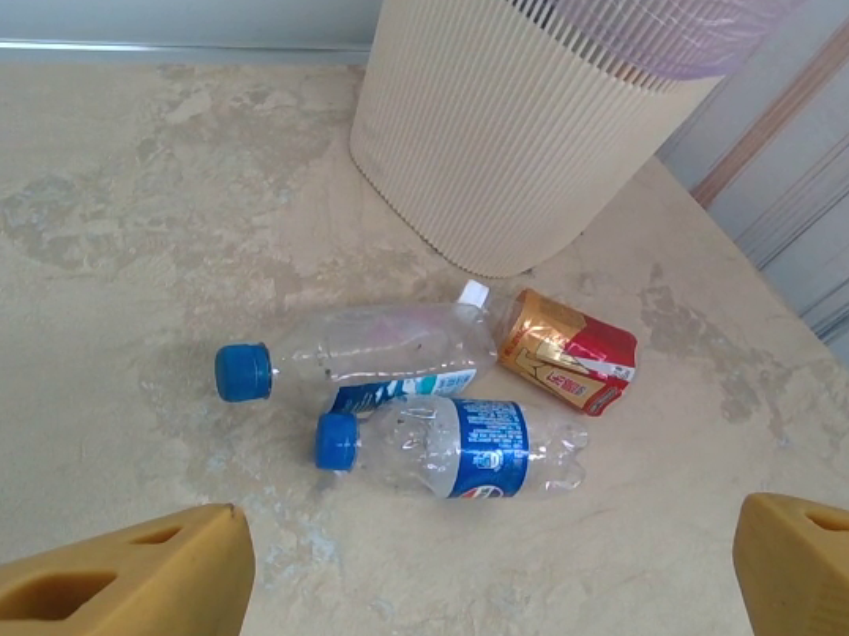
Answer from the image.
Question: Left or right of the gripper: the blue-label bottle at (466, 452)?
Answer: left

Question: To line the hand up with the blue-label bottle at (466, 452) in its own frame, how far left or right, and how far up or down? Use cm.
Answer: left: 1.1 and down: 14.7

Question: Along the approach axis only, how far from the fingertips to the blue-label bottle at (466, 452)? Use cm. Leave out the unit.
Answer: 19.3

